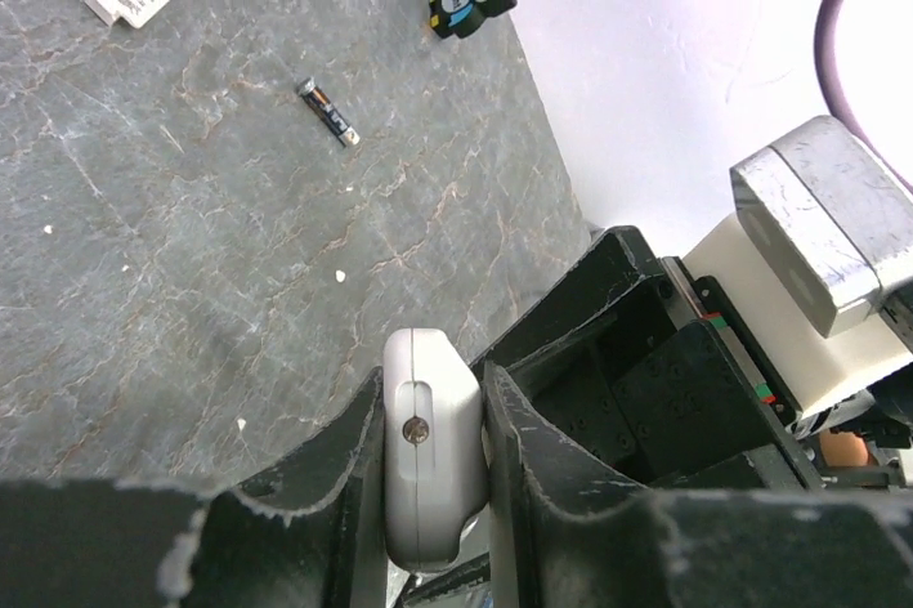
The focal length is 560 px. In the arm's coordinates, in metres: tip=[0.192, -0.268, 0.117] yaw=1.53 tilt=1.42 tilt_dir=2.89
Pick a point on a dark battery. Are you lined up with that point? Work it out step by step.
Dark battery: at (313, 95)
Spot straight below the gripper: (201, 436)
Error right in the image ≈ 0.022 m
Error up in the image ≈ 0.184 m
Image right, in the arm's axes = (cos(yaw), sin(yaw)) = (cos(1.53), sin(1.53)) = (0.041, 0.999)
Image up, in the arm's axes = (-sin(yaw), cos(yaw)) = (-0.999, 0.041)
Move = error right * image right + error up * image up = 0.022 * (0.041, 0.999) + 0.184 * (-0.999, 0.041) = (-0.183, 0.030) m
New position = tip + move = (0.192, -0.268) + (-0.183, 0.030) = (0.009, -0.238) m
Length of the move = sqrt((-0.183)^2 + 0.030^2) = 0.185 m
Lined up (within 0.02 m)? 0.185 >= 0.02, so no
